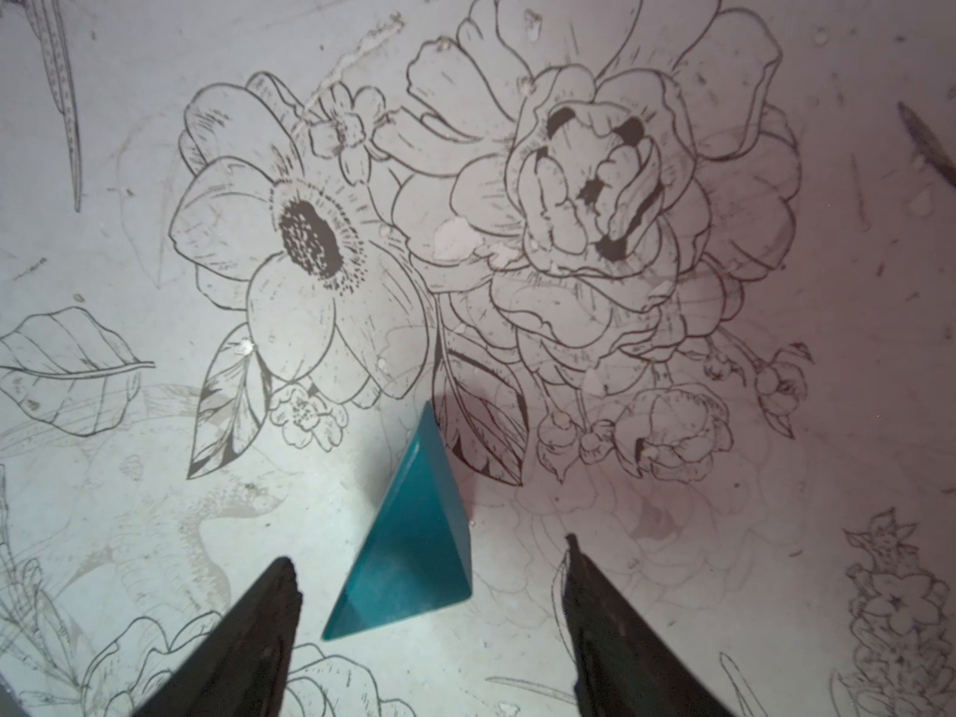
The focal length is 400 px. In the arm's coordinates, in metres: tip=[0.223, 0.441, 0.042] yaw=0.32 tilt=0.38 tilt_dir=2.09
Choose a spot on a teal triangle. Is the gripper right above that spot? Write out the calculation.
Teal triangle: at (412, 547)
Spot straight below the gripper: (432, 578)
Gap right in the picture ~ -0.005 m
Gap up in the picture ~ 0.007 m
Picture right, in the arm's axes = (cos(yaw), sin(yaw)) = (cos(0.32), sin(0.32)) = (0.949, 0.315)
Picture up, in the arm's axes = (-sin(yaw), cos(yaw)) = (-0.315, 0.949)
Move = gap right * picture right + gap up * picture up = -0.005 * (0.949, 0.315) + 0.007 * (-0.315, 0.949) = (-0.007, 0.005) m
Target = tip + move = (0.223, 0.441) + (-0.007, 0.005) = (0.216, 0.446) m
Distance to move = sqrt((-0.007)**2 + 0.005**2) = 0.009 m
Lined up (within 0.02 m)? 0.009 < 0.02, so yes
